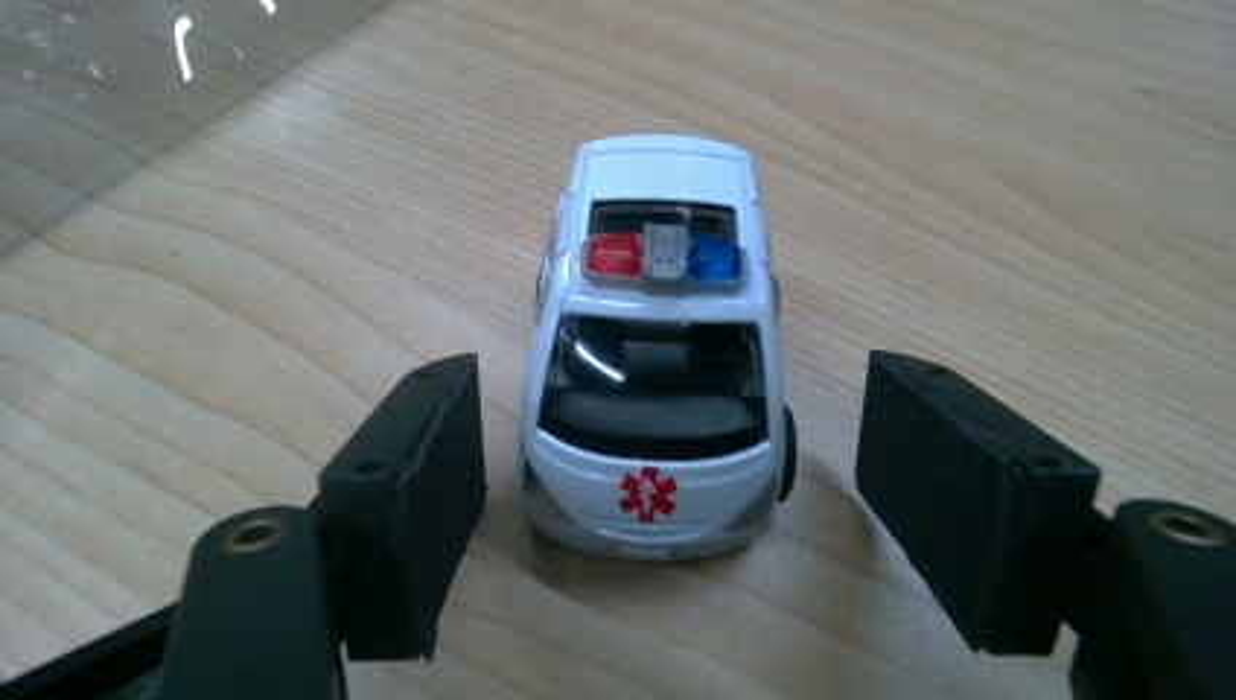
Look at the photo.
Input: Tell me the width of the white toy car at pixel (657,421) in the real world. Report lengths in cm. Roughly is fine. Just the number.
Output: 3
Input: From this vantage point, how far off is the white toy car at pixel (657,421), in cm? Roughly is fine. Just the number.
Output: 8
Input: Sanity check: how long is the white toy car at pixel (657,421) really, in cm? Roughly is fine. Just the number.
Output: 6
